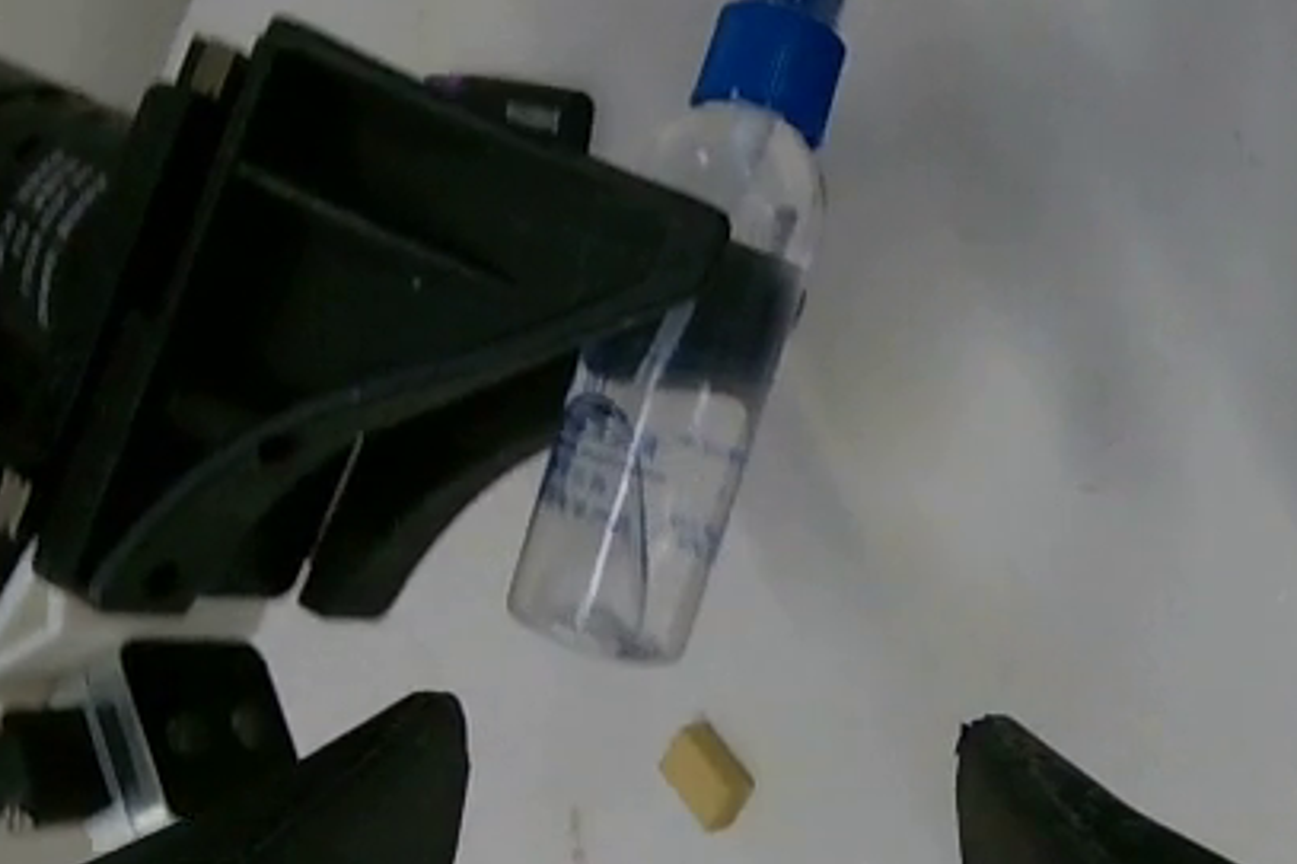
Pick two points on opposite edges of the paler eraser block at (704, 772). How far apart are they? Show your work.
True size: about 3.5 cm
Endpoints: (677, 738), (738, 815)
Apparent size = sqrt((738 - 677)^2 + (815 - 738)^2) = 98 px
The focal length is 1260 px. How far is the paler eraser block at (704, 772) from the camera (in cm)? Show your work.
Depth = focal length * true size / apparent size = 1260 * 3.5 / 98 = 45.0 cm
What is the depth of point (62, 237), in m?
0.220
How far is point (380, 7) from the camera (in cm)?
57.6
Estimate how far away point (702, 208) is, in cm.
18.4
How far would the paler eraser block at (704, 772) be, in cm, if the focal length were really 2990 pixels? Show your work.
Depth = focal length * true size / apparent size = 2990 * 3.5 / 98 = 106.8 cm
